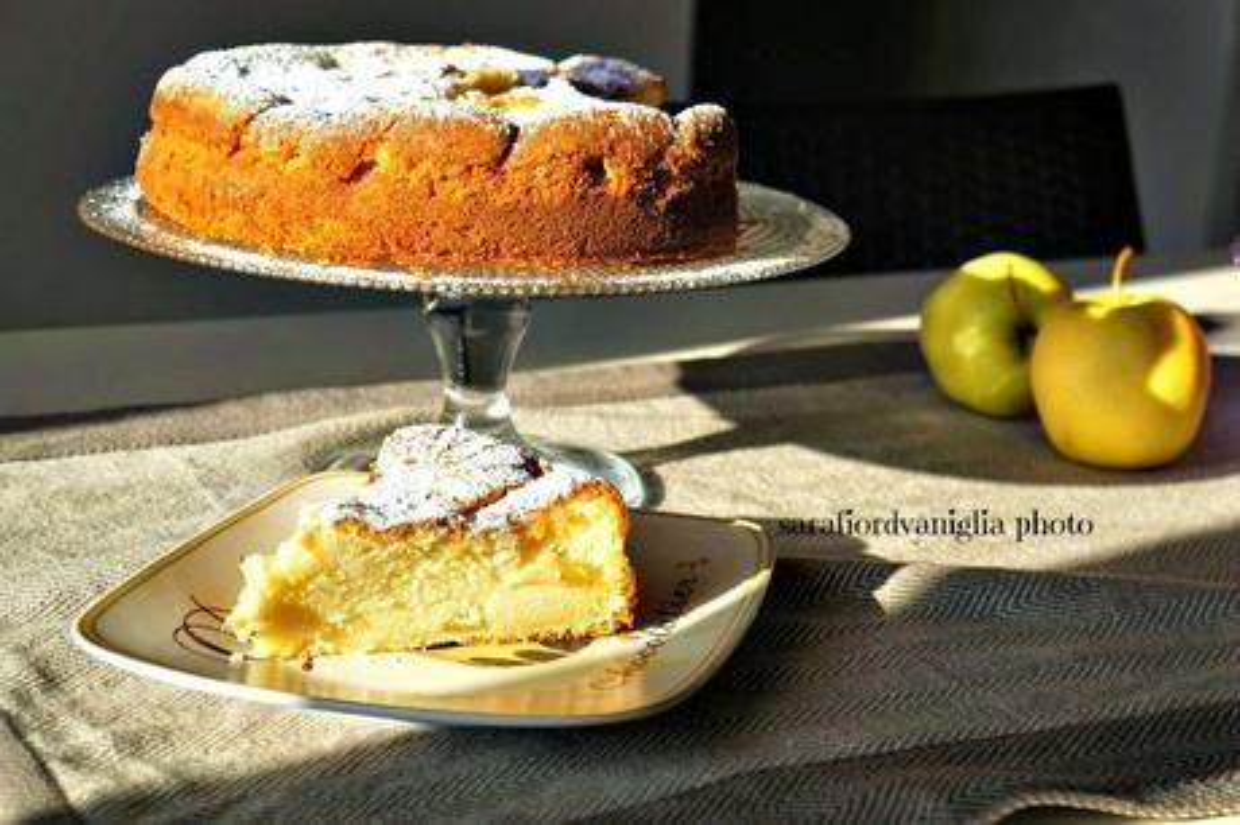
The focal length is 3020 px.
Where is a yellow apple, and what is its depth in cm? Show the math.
Pixel: (1120, 378)
Edges: (1093, 297), (1149, 465)
Apparent span = sqrt((1149 - 1093)^2 + (465 - 297)^2) = 177 px
Physical span: about 7.3 cm
Depth = focal length * physical span / apparent span = 3020 * 7.3 / 177 = 124.6 cm
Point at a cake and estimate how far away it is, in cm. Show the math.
Pixel: (435, 157)
Edges: (144, 141), (731, 179)
Apparent span = sqrt((731 - 144)^2 + (179 - 141)^2) = 588 px
Physical span: about 22.3 cm
Depth = focal length * physical span / apparent span = 3020 * 22.3 / 588 = 114.5 cm
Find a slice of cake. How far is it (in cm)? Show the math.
Pixel: (443, 556)
Edges: (243, 589), (626, 529)
Apparent span = sqrt((626 - 243)^2 + (589 - 529)^2) = 388 px
Physical span: about 12.7 cm
Depth = focal length * physical span / apparent span = 3020 * 12.7 / 388 = 98.9 cm
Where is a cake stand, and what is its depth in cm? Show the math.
Pixel: (500, 297)
Edges: (79, 211), (834, 254)
Apparent span = sqrt((834 - 79)^2 + (254 - 211)^2) = 756 px
Physical span: about 30.2 cm
Depth = focal length * physical span / apparent span = 3020 * 30.2 / 756 = 120.6 cm
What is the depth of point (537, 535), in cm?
99.2
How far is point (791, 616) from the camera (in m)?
1.049
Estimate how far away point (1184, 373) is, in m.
1.247
